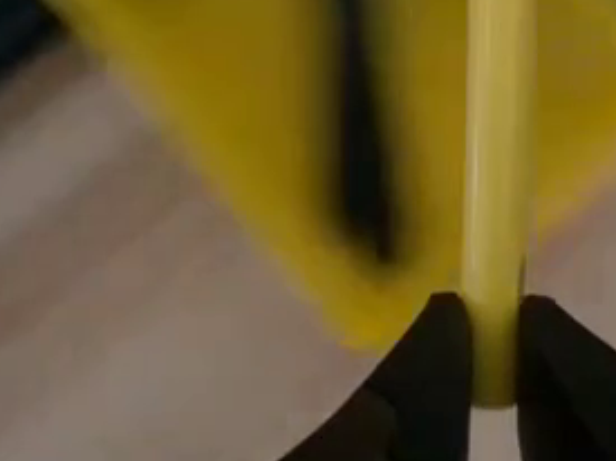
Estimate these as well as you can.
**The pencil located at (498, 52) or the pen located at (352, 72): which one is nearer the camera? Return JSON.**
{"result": "pencil"}

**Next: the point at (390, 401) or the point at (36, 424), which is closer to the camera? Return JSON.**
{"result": "point at (390, 401)"}

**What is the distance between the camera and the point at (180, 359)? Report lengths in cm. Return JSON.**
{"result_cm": 24.5}

